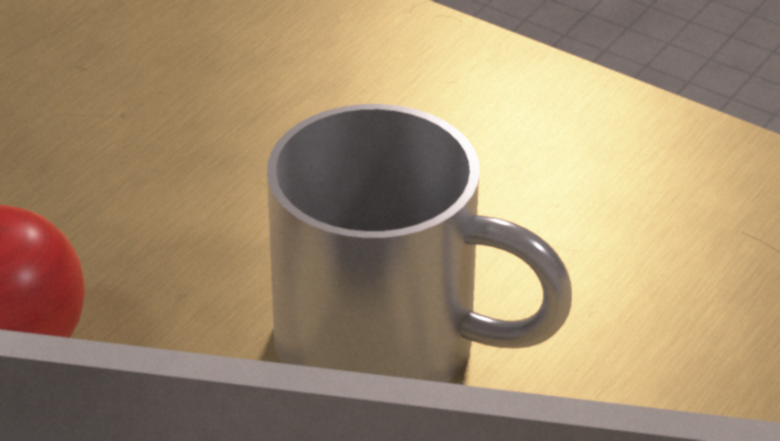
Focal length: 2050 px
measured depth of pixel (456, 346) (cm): 70.6
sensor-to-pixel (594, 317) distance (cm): 73.8
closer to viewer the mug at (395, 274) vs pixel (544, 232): mug at (395, 274)
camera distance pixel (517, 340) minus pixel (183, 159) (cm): -11.0
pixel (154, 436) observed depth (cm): 62.7
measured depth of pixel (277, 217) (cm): 67.3
